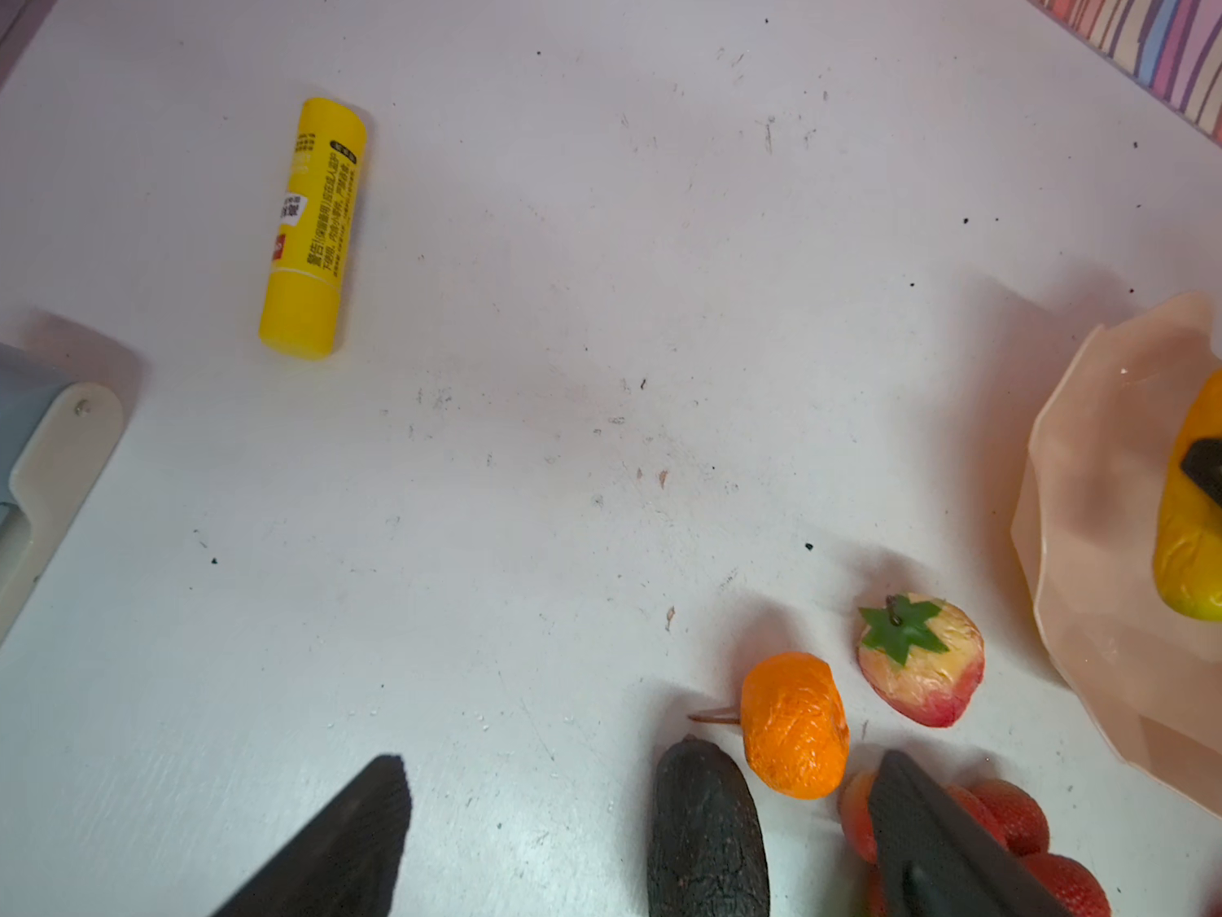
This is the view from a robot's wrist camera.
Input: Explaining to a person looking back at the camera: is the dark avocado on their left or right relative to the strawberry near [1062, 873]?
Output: Right.
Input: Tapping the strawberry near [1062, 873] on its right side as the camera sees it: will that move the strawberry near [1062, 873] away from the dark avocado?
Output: No.
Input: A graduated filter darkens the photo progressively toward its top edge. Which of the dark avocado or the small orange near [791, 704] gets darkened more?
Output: The small orange.
